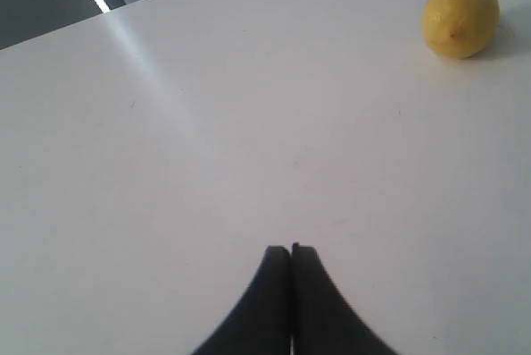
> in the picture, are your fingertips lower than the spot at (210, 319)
no
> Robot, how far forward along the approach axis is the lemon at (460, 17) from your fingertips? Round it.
about 0.23 metres
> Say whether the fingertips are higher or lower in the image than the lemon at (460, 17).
lower
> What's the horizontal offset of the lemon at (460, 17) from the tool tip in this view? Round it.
right 0.13 metres
